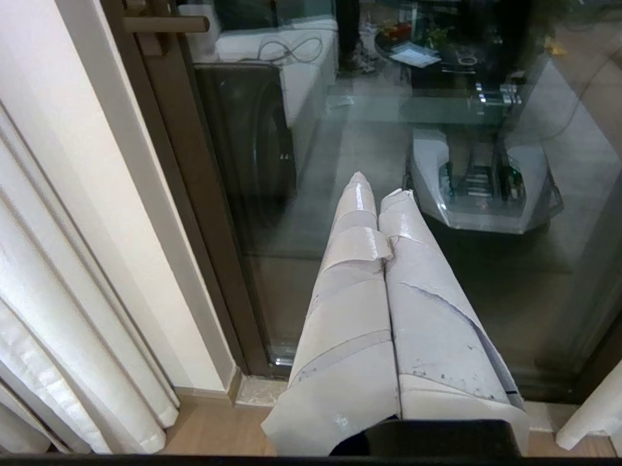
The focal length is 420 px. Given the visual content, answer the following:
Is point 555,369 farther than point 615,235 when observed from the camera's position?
Yes

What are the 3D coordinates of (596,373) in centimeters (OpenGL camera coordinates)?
(76.7, -37.7, -105.0)

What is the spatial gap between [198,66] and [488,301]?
0.830m

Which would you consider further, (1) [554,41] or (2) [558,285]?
(2) [558,285]

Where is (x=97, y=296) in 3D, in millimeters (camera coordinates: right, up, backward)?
(-431, -129, -872)

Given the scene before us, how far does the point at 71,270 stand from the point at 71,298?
0.057 meters

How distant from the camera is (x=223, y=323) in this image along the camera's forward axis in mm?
1178

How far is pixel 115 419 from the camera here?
1012 mm

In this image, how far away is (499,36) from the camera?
60.1cm

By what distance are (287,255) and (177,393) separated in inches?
24.74

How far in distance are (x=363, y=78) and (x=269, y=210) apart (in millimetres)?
348

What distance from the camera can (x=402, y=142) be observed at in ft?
2.440

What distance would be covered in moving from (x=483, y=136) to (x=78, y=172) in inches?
27.32

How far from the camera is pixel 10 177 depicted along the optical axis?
2.184ft

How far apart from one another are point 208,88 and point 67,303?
0.476m

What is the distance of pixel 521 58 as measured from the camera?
617 mm

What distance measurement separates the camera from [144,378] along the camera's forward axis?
1.072 meters

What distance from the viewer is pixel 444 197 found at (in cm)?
81.8

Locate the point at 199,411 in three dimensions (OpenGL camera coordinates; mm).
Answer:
(-346, -562, -1321)

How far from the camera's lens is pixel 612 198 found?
752mm
